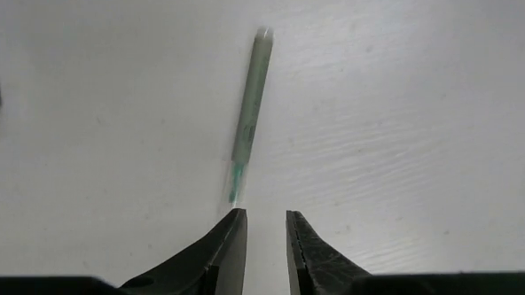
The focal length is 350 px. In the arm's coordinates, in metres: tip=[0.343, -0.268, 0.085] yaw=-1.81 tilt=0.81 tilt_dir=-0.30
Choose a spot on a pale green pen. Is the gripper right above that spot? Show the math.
Pale green pen: at (264, 36)
Where the gripper would land: (262, 194)
Offset right in the image ~ 0.003 m
Offset up in the image ~ 0.097 m
Image right, in the arm's axes = (cos(yaw), sin(yaw)) = (cos(-1.81), sin(-1.81)) = (-0.237, -0.972)
Image up, in the arm's axes = (-sin(yaw), cos(yaw)) = (0.972, -0.237)
Move = offset right * image right + offset up * image up = 0.003 * (-0.237, -0.972) + 0.097 * (0.972, -0.237) = (0.094, -0.026) m
Target = tip + move = (0.343, -0.268) + (0.094, -0.026) = (0.437, -0.294) m
Distance to move = sqrt(0.094**2 + (-0.026)**2) = 0.098 m
Lined up (within 0.02 m)? 0.098 >= 0.02, so no
